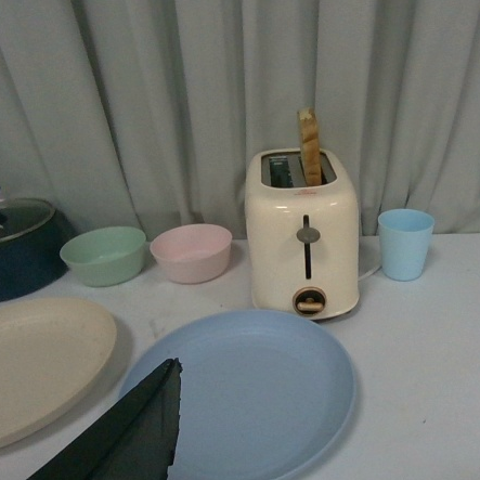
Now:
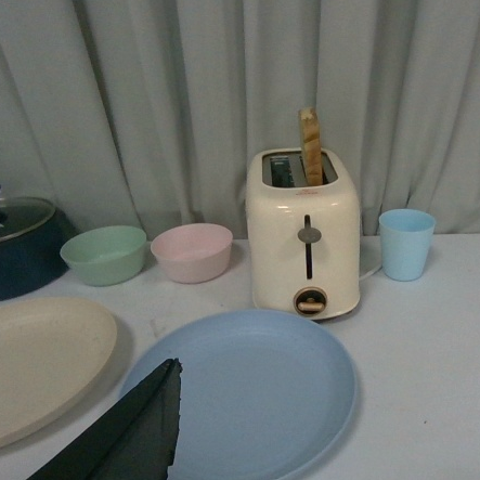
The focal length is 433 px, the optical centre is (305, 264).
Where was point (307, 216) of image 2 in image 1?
[305, 216]
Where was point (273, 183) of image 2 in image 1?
[272, 183]
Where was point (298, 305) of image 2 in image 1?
[297, 305]
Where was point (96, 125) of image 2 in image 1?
[96, 126]
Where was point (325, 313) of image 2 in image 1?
[324, 313]
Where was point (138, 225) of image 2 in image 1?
[137, 226]
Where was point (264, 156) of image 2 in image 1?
[263, 156]
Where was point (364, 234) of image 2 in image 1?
[363, 234]
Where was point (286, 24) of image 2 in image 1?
[285, 24]
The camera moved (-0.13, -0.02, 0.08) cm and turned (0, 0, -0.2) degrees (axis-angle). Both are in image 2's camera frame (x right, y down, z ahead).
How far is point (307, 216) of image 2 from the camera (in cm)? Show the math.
Same point in image 1: (305, 216)
Lens distortion: small
Without the rotation = (305, 216) rotated by (0, 0, 0.2) degrees = (305, 216)
Parallax in x = 305 - 307 = -2 px, too small to triangulate
Estimated depth ≈ 45.8 cm
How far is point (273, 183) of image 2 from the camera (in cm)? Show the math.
Same point in image 1: (272, 183)
Lens distortion: small
Without the rotation = (272, 183) rotated by (0, 0, 0.2) degrees = (272, 183)
Parallax in x = 272 - 273 = -1 px, too small to triangulate
Estimated depth ≈ 51.7 cm
